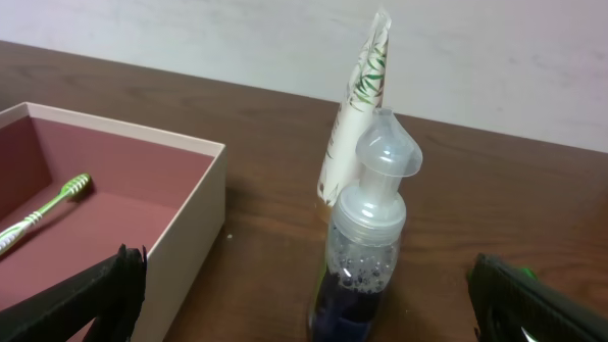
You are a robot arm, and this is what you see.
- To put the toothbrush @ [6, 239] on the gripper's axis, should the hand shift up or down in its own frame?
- down
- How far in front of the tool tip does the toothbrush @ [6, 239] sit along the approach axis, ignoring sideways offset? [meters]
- 0.133m
